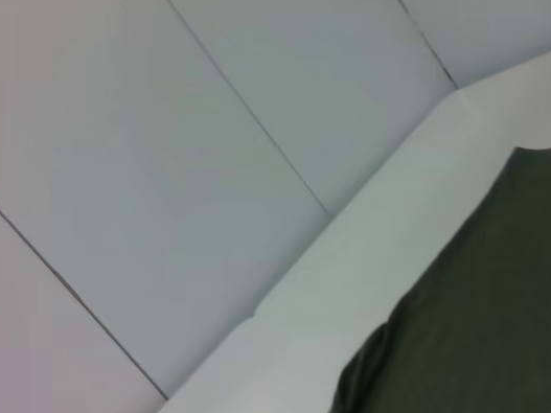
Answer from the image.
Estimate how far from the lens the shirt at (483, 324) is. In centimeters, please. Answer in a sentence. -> The camera sees the shirt at (483, 324) at a depth of 53.1 centimetres.
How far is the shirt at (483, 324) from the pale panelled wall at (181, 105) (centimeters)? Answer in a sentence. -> Taking depth into account, the shirt at (483, 324) and the pale panelled wall at (181, 105) are 54.5 centimetres apart.
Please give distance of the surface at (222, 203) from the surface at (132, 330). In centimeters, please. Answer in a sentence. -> A straight line from the surface at (222, 203) to the surface at (132, 330) would be 22.2 centimetres long.
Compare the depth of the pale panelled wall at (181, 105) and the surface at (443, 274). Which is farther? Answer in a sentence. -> Comparing how far the pale panelled wall at (181, 105) and the surface at (443, 274) are from the camera, the farther is the pale panelled wall at (181, 105).
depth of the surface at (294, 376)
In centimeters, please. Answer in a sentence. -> The distance between the lens and the surface at (294, 376) is 66.8 centimetres.
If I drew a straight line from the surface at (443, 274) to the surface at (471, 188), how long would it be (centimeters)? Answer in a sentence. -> The segment joining the surface at (443, 274) and the surface at (471, 188) has a length of 17.6 centimetres.
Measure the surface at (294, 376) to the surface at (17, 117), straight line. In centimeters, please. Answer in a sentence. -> The Euclidean distance from the surface at (294, 376) to the surface at (17, 117) measures 46.7 centimetres.
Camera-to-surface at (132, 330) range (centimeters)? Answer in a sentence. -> The distance between the lens and the surface at (132, 330) is 84.5 centimetres.
